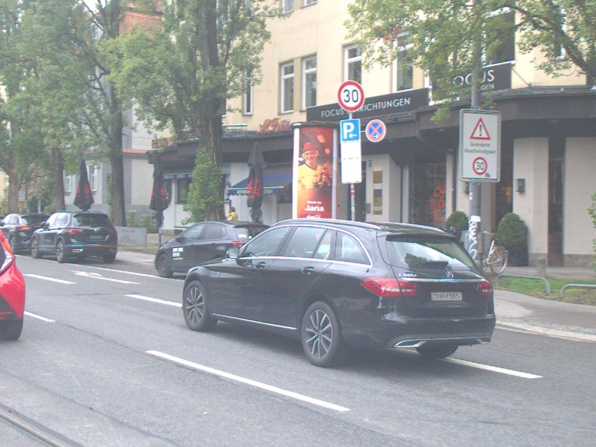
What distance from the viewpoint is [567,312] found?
1339 centimetres

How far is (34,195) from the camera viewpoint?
72.9 metres

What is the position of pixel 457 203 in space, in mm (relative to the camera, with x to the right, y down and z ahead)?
(5376, -643, 27130)

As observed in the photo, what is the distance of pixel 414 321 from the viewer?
729 cm

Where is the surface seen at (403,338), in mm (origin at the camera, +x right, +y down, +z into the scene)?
(941, 978, 7184)

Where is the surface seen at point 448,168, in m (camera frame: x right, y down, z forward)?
(5.17, -1.82, 27.67)

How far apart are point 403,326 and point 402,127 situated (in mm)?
21291

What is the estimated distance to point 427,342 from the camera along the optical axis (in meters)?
7.24

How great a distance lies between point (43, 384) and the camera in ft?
23.1

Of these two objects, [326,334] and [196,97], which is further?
[196,97]

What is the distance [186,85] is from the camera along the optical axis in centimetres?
2779

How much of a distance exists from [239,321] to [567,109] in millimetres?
15054

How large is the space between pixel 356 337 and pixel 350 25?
9768 mm

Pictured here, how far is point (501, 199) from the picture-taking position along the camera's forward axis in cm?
2922

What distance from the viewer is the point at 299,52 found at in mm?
35091

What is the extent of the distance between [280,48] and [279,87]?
5.65 feet

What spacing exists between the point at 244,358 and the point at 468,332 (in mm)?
2462

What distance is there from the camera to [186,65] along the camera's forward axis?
27349mm

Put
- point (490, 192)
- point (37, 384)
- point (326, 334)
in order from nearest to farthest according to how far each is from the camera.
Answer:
point (37, 384)
point (326, 334)
point (490, 192)

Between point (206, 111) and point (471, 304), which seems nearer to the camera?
point (471, 304)

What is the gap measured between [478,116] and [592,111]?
4.53 meters

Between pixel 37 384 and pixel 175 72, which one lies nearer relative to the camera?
pixel 37 384

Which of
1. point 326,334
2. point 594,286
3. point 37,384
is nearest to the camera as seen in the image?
point 37,384
